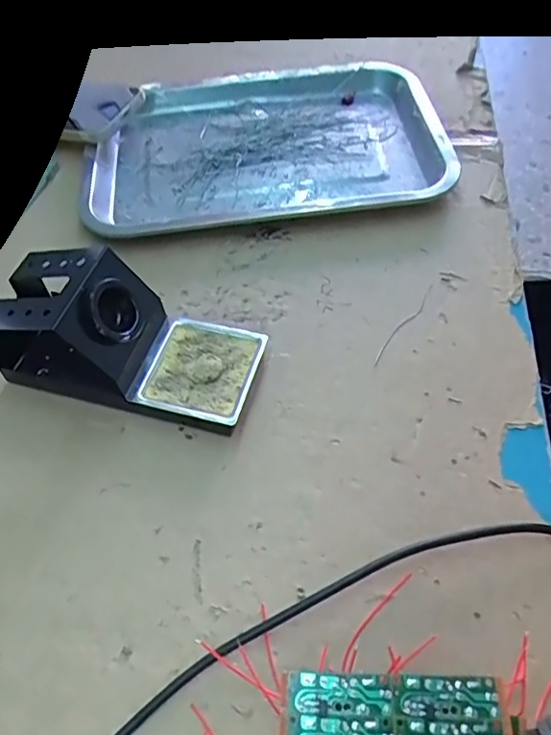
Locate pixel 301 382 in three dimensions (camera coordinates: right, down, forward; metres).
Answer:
(0.017, 0.010, 0.371)

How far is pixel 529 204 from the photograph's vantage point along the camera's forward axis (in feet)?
4.951

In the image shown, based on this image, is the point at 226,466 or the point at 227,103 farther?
the point at 227,103

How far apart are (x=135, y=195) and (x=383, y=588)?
1.219ft

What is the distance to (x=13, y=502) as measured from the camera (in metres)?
0.343

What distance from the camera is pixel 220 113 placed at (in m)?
0.548

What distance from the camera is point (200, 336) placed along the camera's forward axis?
37.7 centimetres

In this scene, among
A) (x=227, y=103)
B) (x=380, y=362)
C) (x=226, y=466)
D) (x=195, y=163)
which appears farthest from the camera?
(x=227, y=103)

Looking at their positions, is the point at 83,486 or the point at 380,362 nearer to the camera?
the point at 83,486

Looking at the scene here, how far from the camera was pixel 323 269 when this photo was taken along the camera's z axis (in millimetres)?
426

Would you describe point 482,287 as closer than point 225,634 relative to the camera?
No

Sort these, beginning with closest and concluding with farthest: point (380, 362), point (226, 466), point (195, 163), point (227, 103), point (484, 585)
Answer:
point (484, 585), point (226, 466), point (380, 362), point (195, 163), point (227, 103)

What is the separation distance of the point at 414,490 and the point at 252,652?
0.403ft

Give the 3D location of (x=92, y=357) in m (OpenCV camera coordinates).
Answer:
(-0.106, -0.006, 0.329)

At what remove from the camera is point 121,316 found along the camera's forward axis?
1.152ft

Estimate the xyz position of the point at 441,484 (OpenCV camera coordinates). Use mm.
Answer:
(95, 67, 326)

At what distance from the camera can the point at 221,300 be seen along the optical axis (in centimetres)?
41.6

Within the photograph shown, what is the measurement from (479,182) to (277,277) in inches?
7.41

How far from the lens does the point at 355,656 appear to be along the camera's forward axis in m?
0.278

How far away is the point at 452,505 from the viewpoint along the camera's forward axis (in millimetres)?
317

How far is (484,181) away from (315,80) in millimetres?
196

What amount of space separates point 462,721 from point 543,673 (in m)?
0.057

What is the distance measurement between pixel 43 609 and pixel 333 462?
17.5cm
